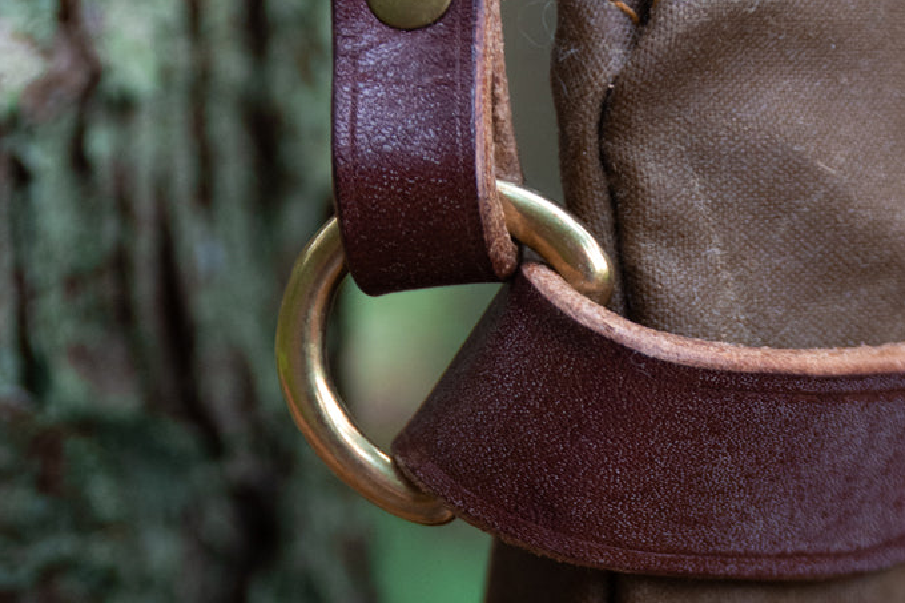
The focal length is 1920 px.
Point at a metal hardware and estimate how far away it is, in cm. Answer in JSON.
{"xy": [314, 370], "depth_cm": 28.1}
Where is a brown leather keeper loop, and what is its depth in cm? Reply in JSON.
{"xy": [696, 443], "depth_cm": 26.7}
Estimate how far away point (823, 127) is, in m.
0.278
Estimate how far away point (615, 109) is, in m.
0.271
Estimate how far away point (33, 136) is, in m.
0.354
